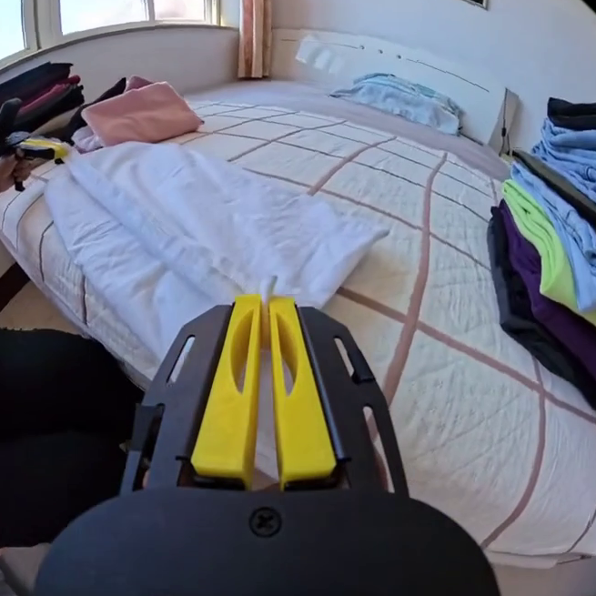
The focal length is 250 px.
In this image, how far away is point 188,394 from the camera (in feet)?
0.229

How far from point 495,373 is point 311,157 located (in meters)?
0.476

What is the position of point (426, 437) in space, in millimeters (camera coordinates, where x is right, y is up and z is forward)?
(105, -106, 170)

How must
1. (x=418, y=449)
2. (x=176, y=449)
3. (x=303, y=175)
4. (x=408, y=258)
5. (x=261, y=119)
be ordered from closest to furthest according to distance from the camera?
(x=176, y=449) → (x=418, y=449) → (x=408, y=258) → (x=303, y=175) → (x=261, y=119)

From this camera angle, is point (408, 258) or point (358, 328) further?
point (408, 258)

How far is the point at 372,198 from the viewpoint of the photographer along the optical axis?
0.390 metres

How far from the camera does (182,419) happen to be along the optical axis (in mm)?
62

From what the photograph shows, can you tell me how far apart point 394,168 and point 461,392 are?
1.608 feet

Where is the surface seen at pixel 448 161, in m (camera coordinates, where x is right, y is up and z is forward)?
(0.472, 0.435, 0.675)

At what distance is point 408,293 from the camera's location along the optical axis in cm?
25.6

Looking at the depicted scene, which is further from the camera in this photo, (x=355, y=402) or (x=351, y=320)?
(x=351, y=320)

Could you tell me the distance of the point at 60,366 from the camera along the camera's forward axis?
0.700 feet

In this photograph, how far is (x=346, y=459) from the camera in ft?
0.191

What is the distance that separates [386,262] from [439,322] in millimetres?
89

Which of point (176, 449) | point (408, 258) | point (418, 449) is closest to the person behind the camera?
point (176, 449)

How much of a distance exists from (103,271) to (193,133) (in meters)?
0.529

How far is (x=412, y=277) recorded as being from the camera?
0.897 ft

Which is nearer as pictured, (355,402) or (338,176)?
(355,402)

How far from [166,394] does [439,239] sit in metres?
0.392

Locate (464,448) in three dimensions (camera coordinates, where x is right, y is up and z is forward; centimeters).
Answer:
(14.2, -11.7, 16.3)

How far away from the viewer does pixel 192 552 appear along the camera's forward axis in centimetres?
3.0

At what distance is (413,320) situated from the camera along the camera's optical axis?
0.768ft

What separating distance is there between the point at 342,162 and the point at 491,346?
42.8cm
